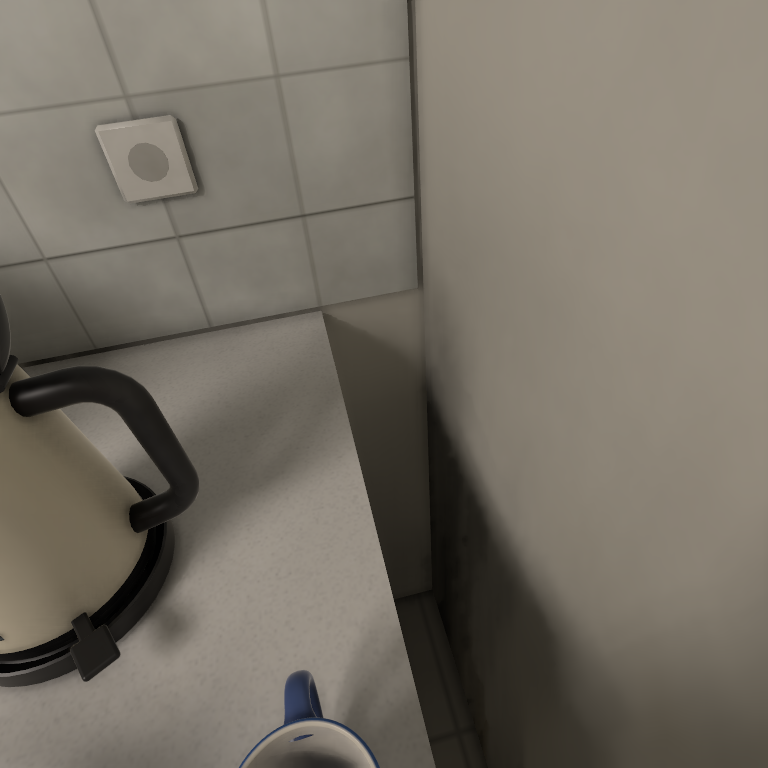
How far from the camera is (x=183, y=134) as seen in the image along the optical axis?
1.786 ft

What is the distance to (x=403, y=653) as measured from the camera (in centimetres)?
38.1

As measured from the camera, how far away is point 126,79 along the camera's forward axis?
0.503 meters

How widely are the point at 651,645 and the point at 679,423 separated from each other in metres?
0.165

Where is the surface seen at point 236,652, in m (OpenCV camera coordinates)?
(-0.111, 0.203, 0.390)

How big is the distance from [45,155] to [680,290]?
1.952 feet

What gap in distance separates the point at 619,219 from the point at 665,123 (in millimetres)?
53

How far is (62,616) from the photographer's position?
37.0 cm

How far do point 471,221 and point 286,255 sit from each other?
0.265m

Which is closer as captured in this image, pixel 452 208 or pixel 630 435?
pixel 630 435

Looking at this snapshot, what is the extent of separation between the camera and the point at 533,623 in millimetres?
562

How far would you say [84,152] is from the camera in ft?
1.754

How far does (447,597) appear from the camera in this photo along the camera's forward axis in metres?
1.125

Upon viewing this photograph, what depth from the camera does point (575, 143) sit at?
29.7cm

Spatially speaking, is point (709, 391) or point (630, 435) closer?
point (709, 391)

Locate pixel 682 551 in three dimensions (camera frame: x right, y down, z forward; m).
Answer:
(0.161, 0.090, 0.278)

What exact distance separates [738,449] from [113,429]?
0.580 meters

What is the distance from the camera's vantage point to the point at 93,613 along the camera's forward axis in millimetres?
388

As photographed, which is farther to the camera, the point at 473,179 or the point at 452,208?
the point at 452,208

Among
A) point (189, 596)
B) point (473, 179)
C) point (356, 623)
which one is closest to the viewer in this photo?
point (356, 623)

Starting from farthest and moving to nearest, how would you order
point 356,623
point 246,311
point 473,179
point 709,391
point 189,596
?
point 246,311
point 473,179
point 189,596
point 356,623
point 709,391

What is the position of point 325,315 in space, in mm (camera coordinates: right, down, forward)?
(-83, -98, 736)

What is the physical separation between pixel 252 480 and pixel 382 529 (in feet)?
2.164
